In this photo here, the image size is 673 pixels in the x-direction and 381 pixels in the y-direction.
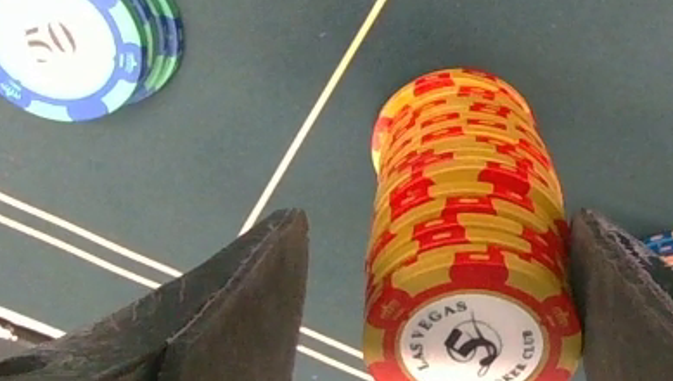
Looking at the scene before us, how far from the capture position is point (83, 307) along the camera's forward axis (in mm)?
238

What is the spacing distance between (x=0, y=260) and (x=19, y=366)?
163 mm

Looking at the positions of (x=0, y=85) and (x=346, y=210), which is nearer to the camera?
(x=0, y=85)

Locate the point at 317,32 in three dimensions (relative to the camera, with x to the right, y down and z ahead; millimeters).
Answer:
(-4, -37, 178)

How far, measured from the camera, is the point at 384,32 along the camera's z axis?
0.576ft

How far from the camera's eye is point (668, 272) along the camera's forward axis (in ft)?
0.34

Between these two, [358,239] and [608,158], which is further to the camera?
[358,239]

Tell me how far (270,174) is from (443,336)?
3.46 inches

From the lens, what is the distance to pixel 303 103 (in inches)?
7.44

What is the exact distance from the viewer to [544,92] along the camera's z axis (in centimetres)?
17.8

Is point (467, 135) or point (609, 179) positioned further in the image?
point (609, 179)

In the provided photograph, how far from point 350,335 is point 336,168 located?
0.06m

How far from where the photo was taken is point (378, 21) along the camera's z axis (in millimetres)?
174

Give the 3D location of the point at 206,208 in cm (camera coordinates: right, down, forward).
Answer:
(-3.4, 0.5, 21.1)

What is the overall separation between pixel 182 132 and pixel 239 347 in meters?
0.10

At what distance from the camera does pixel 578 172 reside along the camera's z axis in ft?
0.62

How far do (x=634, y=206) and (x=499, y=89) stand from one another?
0.05 meters

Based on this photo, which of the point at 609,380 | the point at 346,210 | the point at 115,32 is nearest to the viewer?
the point at 609,380

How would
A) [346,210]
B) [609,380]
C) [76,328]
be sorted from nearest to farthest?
[609,380] → [346,210] → [76,328]

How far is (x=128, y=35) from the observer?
170 mm

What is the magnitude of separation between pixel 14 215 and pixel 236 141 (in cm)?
6.9

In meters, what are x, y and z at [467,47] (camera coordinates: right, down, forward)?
(0.031, -0.034, 0.174)

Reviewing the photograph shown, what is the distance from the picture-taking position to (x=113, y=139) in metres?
0.20
